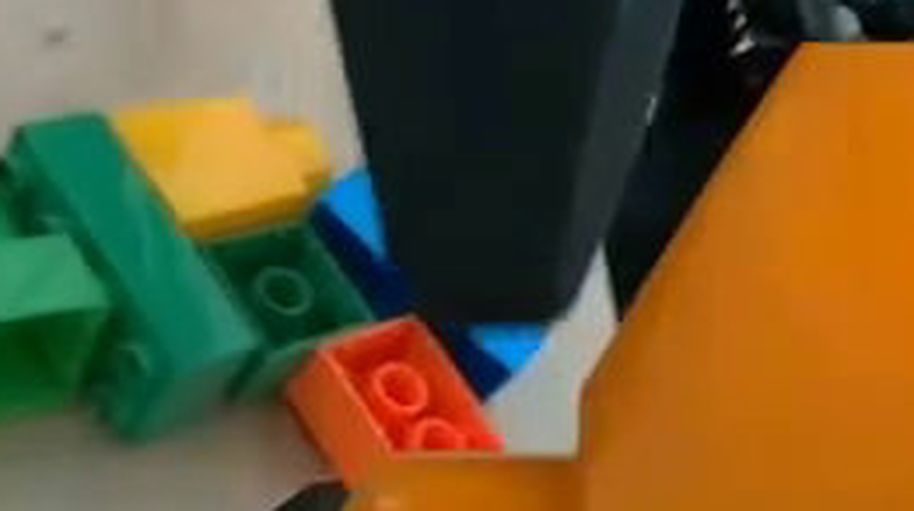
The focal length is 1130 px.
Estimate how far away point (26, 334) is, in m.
0.217
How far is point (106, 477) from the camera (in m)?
0.228
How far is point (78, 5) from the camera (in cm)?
29.9
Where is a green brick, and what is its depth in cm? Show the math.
Location: (71, 183)
Opposite edges: (62, 121), (196, 413)
Span in the image = √((196 − 62)² + (413 − 121)²) = 321 px
Real span ≈ 6.6 cm
Distance from the camera = focal length × real span ÷ span in the image = 1130 × 6.6 ÷ 321 = 23.2 cm
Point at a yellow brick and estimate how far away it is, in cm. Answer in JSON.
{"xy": [229, 159], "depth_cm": 25.4}
